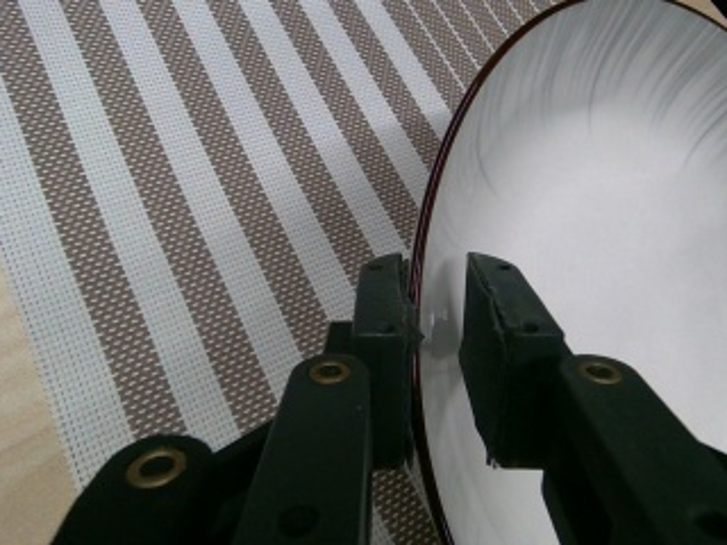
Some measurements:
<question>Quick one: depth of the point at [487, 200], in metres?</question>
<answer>0.123 m</answer>
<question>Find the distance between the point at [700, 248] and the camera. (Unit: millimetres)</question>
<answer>166 mm</answer>
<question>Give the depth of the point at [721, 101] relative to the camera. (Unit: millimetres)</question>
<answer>152 mm</answer>
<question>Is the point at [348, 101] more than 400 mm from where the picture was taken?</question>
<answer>No</answer>
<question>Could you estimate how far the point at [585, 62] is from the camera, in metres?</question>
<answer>0.131 m</answer>
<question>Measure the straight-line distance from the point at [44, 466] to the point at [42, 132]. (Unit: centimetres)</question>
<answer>9.3 cm</answer>
